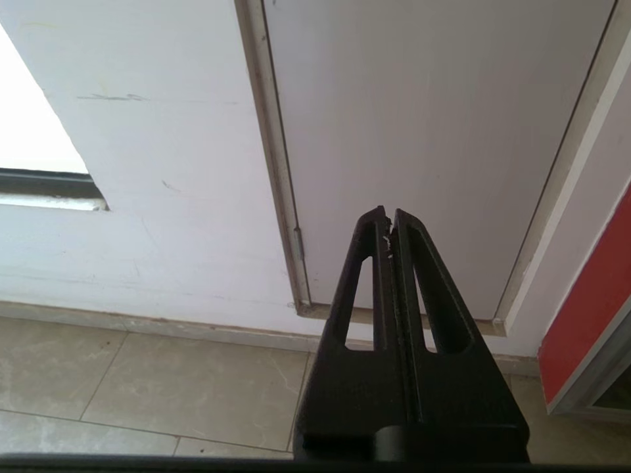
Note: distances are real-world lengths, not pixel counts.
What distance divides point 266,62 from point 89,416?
3.397ft

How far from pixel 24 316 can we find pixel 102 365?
343mm

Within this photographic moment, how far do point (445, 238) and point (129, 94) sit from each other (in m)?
0.655

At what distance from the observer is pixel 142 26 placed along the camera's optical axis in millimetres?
668

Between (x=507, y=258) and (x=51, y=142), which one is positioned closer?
(x=507, y=258)

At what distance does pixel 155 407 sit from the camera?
1170 mm

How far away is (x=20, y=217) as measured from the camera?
41.86 inches

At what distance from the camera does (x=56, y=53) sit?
0.731 metres

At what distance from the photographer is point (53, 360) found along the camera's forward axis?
1.297m

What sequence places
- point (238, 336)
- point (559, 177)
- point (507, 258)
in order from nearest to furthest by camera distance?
point (559, 177) → point (507, 258) → point (238, 336)

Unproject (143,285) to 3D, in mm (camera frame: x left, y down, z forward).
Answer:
(457, 131, 1172)

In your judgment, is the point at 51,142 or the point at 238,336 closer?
the point at 51,142

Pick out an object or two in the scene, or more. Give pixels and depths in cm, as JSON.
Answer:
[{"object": "white panel door", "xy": [429, 132], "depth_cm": 71.9}]

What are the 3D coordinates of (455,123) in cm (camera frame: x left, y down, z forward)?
(-23.4, -19.0, 69.8)

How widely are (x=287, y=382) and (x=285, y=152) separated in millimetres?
681

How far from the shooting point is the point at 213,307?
46.83 inches

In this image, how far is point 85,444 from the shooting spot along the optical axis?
3.660ft

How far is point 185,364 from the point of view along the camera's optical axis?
124.8cm
